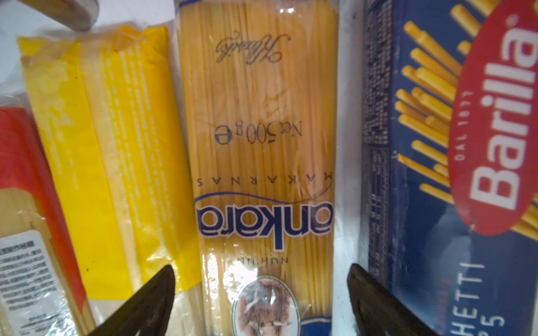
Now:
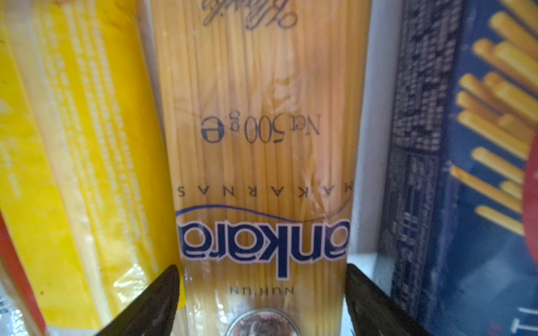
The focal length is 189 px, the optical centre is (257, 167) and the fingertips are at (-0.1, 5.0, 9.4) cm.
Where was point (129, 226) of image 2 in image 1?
[158, 212]
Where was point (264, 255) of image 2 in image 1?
[263, 231]
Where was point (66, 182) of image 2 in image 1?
[113, 177]
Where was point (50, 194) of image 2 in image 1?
[100, 187]
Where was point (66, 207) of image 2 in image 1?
[112, 196]
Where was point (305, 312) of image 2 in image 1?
[298, 279]
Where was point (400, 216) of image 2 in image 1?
[369, 198]
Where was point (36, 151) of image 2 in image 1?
[92, 155]
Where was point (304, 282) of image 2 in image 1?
[296, 253]
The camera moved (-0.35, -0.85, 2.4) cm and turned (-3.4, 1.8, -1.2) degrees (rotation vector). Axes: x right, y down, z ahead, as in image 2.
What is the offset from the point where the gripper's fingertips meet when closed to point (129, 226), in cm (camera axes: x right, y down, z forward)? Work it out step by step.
Match in image 1: (158, 212)
Lens distortion: small
Without the rotation = (158, 212) rotated by (3.4, -1.8, 1.2) degrees = (151, 199)
Parallax in y = 199 − 226 = -27 px
Pixels from centre = 199 − 167 = 32 px
Depth = (focal length × move down − pixels from centre × move ahead) / parallax = (189 × (-0.85) − 32 × 2.4) / (-27) = (-160.65 − 76.8) / (-27) = -237.45 / (-27) = 8.8 cm
Right of the camera ≈ -6.0 cm
Down from the camera ≈ 2.6 cm
From the fingertips = (right, down, depth) − fingertips = (-6.0, 2.6, 8.8) − (-0.1, 5.0, 9.4) = (-5.9, -2.4, -0.6) cm
Would closing now pinch that exact spot? no
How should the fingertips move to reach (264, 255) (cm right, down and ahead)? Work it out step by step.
Match in image 1: (263, 231)
Lens distortion: small
Without the rotation = (263, 231) rotated by (3.4, -1.8, 1.2) degrees = (256, 219)
Parallax in y = 219 − 255 = -36 px
Pixels from centre = 219 − 167 = 52 px
Depth = (focal length × move down − pixels from centre × move ahead) / parallax = (189 × (-0.85) − 52 × 2.4) / (-36) = (-160.65 − 124.8) / (-36) = -285.45 / (-36) = 7.9 cm
Right of the camera ≈ 0.3 cm
Down from the camera ≈ 3.5 cm
From the fingertips = (right, down, depth) − fingertips = (0.3, 3.5, 7.9) − (-0.1, 5.0, 9.4) = (0.4, -1.5, -1.5) cm
Would closing now pinch that exact spot? no
